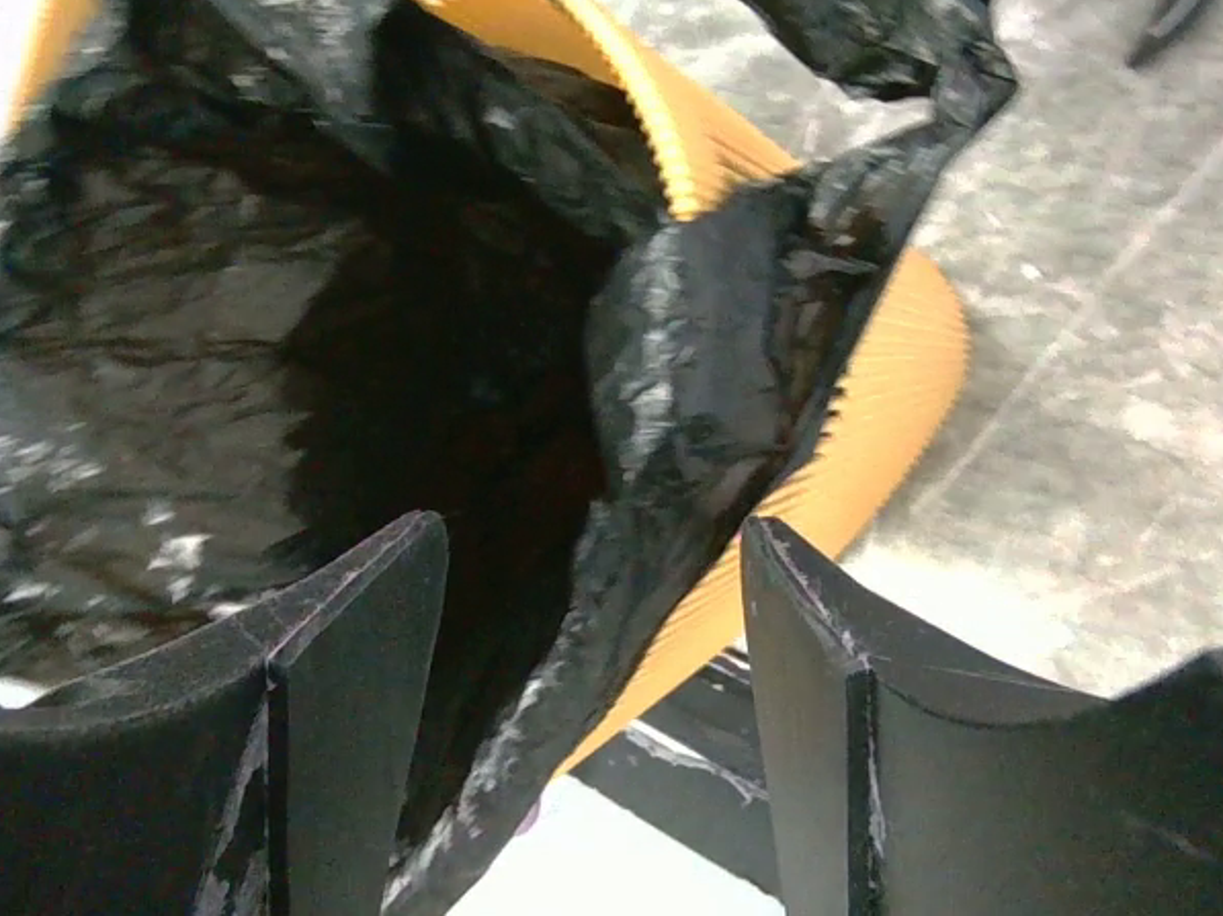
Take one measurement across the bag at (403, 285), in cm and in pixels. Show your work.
Physical size ≈ 14.6 cm
Edge pixels: (49, 88), (770, 490)
Apparent size = sqrt((770 - 49)^2 + (490 - 88)^2) = 825 px
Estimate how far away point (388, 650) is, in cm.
11.4
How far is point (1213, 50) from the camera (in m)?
0.347
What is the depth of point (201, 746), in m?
0.064
